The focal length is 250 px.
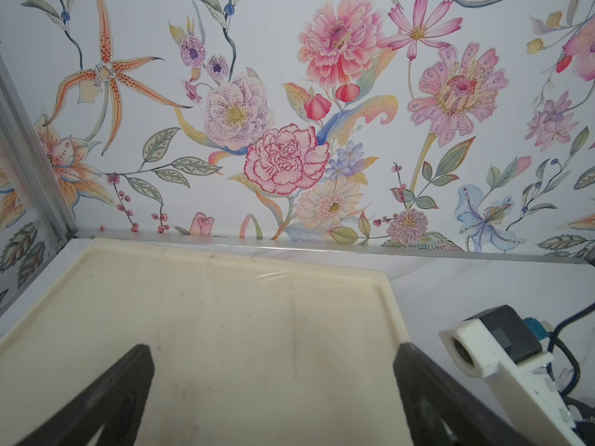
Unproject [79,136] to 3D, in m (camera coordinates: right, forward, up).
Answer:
(-0.375, 0.393, 0.139)

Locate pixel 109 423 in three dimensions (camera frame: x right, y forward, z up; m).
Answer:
(-0.058, 0.073, -0.058)

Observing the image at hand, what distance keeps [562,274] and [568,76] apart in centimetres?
36.6

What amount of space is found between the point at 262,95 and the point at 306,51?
3.47 inches

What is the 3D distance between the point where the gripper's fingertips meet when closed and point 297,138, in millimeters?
397

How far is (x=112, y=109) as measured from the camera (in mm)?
378

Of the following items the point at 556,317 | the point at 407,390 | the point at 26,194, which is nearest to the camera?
the point at 407,390

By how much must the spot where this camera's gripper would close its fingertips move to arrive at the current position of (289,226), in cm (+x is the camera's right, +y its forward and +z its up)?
(-1.2, 44.6, 4.1)

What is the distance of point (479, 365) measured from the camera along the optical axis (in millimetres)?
184

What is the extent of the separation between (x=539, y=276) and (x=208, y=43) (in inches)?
29.14

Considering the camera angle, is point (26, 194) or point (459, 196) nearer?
point (26, 194)

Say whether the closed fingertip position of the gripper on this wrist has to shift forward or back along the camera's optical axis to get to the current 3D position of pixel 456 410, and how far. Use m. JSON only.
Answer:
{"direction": "back", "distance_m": 0.024}

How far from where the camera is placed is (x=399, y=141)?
0.47 metres

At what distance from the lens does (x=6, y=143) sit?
35.3cm

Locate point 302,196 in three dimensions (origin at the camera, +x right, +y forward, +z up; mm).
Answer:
(7, 507, 50)

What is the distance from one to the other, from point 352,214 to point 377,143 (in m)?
0.14

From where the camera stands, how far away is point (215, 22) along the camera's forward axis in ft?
1.10

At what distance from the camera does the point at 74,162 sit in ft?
1.37

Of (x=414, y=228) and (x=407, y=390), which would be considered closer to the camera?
(x=407, y=390)

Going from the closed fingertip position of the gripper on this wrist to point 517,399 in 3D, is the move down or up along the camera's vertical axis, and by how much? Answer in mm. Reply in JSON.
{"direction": "down", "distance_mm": 70}

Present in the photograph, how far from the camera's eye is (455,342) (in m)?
0.20

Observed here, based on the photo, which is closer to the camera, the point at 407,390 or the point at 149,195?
the point at 407,390

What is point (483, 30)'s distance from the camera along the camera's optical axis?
388 millimetres

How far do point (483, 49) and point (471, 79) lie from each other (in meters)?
0.04

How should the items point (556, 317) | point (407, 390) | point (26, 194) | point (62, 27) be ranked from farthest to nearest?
point (556, 317)
point (26, 194)
point (62, 27)
point (407, 390)

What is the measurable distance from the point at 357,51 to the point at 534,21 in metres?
0.26

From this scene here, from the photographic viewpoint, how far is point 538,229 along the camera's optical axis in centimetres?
62.4
